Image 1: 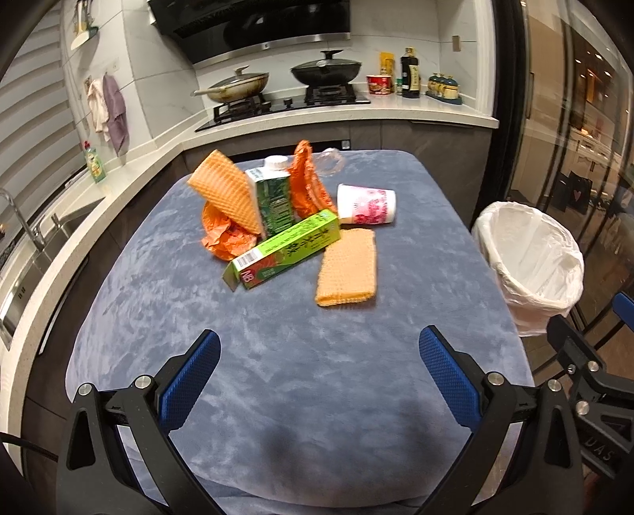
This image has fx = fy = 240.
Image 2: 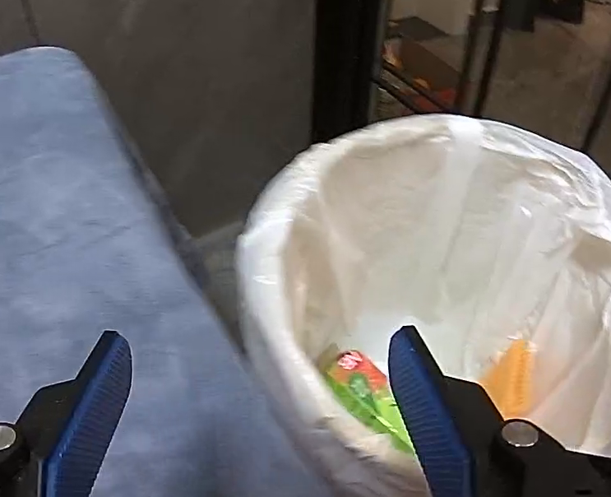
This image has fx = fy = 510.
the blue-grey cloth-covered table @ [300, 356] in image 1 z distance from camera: 0.24 m.
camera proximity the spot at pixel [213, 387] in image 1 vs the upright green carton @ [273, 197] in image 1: The spot at pixel [213, 387] in image 1.
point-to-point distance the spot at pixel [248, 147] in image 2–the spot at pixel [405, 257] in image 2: 0.70 m.
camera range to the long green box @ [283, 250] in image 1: 0.30 m.
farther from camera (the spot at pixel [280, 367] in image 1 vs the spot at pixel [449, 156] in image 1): The spot at pixel [449, 156] in image 1.
